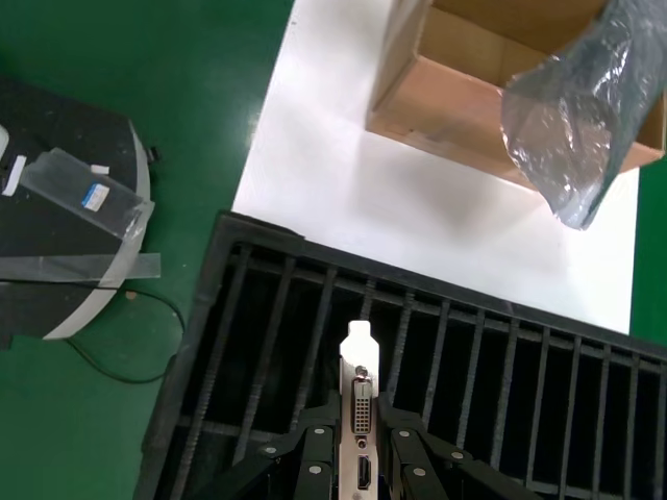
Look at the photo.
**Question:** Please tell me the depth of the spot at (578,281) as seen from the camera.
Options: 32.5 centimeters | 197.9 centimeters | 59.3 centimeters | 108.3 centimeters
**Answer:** 59.3 centimeters

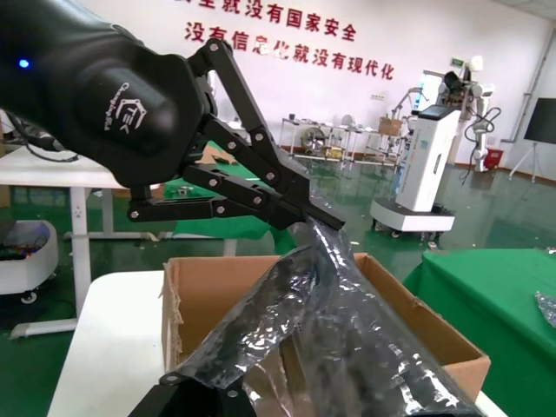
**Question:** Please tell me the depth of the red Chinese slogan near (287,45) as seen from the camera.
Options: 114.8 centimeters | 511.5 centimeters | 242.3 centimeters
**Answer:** 511.5 centimeters

